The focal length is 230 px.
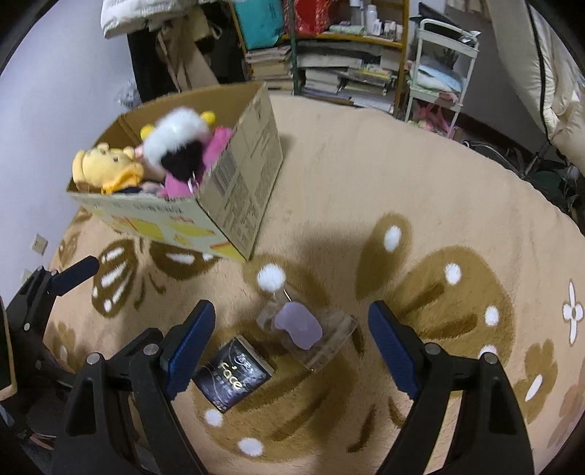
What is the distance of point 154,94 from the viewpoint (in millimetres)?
735

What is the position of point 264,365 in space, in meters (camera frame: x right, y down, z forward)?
(-0.023, 0.103, 0.168)

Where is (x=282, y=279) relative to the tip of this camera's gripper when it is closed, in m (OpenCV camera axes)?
(-0.010, -0.002, 0.082)

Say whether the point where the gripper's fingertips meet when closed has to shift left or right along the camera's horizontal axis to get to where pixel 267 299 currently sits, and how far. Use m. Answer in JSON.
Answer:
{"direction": "left", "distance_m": 0.023}

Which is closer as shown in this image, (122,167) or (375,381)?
(375,381)

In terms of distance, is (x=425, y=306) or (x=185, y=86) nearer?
(x=425, y=306)

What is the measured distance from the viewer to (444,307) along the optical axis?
0.17 metres

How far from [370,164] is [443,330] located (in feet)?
0.68

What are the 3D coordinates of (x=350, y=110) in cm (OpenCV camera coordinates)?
(9.7, -21.6, 31.6)

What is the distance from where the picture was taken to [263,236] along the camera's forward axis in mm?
234

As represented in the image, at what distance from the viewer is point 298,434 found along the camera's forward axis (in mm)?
151

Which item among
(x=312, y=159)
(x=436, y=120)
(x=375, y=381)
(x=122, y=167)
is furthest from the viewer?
(x=436, y=120)

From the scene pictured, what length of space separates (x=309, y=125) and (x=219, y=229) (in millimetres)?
237

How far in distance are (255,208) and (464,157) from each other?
12.60 inches

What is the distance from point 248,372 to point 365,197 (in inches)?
8.25

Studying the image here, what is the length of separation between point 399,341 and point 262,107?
7.87 inches

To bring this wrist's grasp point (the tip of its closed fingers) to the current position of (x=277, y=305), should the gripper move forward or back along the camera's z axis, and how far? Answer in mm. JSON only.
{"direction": "forward", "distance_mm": 70}

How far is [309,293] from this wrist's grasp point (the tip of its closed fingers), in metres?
0.08

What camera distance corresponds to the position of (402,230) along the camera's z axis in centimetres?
21.3

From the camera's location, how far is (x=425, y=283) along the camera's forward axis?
18.6cm

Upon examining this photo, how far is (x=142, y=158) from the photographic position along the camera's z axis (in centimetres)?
23.6

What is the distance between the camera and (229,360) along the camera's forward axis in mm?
166

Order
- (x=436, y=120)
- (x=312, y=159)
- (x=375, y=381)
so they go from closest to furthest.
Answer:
(x=375, y=381), (x=312, y=159), (x=436, y=120)

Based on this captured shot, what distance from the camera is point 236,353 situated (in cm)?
16.8

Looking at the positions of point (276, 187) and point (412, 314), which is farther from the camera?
point (276, 187)

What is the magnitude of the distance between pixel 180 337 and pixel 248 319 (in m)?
0.13

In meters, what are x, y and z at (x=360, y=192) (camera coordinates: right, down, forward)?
(0.077, -0.057, 0.241)
